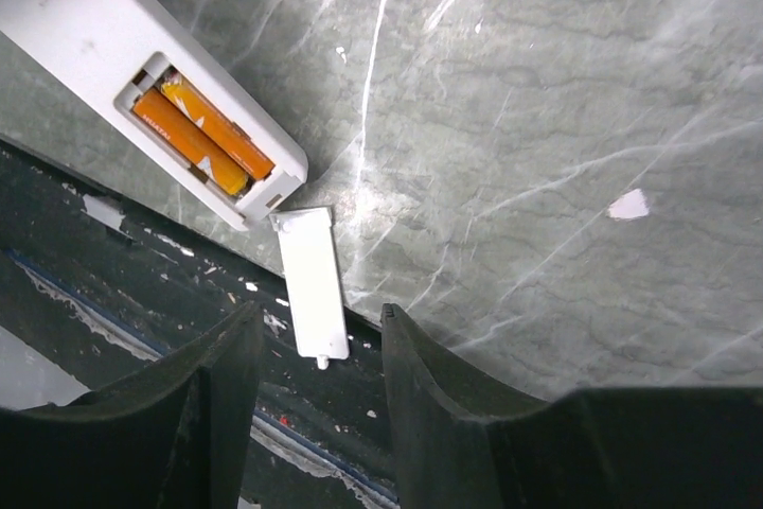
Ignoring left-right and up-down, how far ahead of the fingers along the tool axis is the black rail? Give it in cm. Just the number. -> 9.2
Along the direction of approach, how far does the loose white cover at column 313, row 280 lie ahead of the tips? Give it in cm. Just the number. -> 2.9
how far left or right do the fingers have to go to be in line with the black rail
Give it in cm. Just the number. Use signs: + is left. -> +16.8
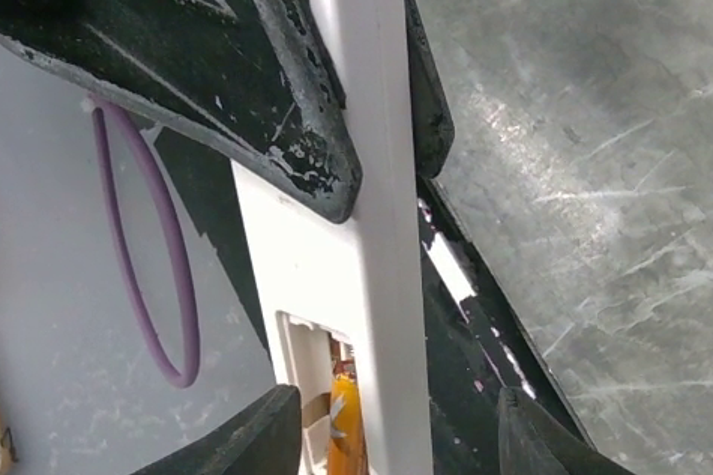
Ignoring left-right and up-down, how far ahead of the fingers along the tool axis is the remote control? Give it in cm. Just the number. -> 0.8
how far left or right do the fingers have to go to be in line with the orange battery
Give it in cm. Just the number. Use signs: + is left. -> +1.3
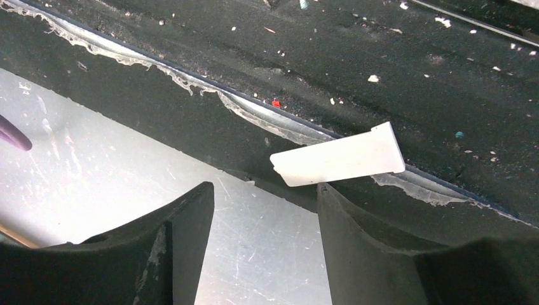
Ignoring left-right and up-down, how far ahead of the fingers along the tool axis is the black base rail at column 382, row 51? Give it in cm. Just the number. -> 1.8
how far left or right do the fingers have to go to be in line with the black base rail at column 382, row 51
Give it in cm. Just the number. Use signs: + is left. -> -4.8
